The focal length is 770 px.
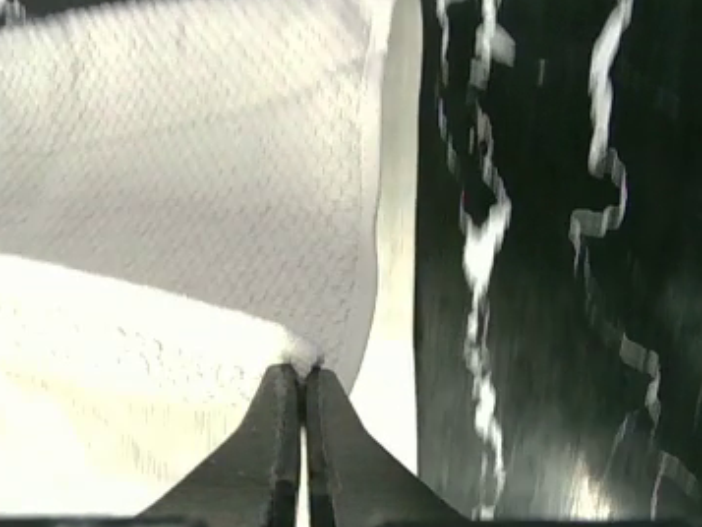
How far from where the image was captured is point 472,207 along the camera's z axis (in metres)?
0.272

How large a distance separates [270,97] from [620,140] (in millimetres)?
119

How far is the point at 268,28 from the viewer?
0.280m

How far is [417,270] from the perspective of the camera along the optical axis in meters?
0.280

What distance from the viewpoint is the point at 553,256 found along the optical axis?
0.869ft

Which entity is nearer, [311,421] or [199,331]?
[311,421]

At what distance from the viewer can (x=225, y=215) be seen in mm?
256

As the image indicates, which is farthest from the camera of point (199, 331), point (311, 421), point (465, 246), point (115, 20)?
point (115, 20)

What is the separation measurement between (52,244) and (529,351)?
175 mm

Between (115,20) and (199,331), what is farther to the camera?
(115,20)

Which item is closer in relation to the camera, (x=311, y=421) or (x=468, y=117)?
(x=311, y=421)

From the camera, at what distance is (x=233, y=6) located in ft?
0.942

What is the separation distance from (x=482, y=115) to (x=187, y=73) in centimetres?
11.0

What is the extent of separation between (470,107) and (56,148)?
0.535ft

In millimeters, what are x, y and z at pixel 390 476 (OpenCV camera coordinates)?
(5, 25, 90)

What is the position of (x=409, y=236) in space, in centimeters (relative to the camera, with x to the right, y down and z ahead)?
(2.1, -0.9, 27.9)

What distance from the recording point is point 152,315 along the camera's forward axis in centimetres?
18.4

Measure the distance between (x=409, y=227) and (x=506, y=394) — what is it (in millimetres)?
68

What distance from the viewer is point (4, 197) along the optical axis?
30.3 cm

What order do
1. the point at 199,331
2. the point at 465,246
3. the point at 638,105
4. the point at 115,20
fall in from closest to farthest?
the point at 199,331
the point at 638,105
the point at 465,246
the point at 115,20

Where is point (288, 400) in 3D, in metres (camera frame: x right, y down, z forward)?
(-0.010, 0.022, 0.122)

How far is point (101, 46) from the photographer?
0.303m

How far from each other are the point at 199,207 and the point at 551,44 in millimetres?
129
